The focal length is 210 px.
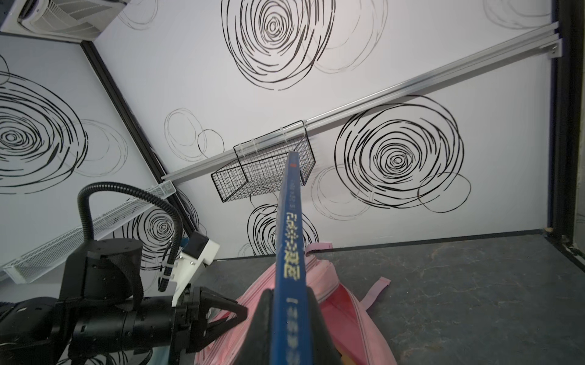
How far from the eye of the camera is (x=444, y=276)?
491mm

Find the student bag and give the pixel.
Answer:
(329, 274)

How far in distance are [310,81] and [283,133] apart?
0.513 ft

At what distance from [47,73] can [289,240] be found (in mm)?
1003

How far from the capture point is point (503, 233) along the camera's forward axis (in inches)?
21.50

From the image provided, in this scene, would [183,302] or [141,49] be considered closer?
[183,302]

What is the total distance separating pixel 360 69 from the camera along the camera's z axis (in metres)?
0.52

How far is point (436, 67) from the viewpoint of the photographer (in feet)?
1.55

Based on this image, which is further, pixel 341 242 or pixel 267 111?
pixel 341 242

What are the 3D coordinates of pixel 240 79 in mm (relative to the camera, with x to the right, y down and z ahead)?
(-144, -298, 639)

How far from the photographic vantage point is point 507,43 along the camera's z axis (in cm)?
40.6

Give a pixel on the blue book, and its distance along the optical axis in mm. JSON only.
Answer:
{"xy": [289, 221], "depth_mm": 105}

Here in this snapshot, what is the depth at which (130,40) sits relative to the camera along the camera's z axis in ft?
2.31

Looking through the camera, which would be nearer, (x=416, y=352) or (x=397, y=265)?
(x=416, y=352)

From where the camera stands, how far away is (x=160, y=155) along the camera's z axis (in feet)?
2.92

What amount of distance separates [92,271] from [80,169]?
64.8 cm

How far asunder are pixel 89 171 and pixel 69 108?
20.5 centimetres

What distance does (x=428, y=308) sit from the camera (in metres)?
0.44

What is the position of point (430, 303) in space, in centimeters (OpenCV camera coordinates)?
(31.8, 25.2, 44.7)
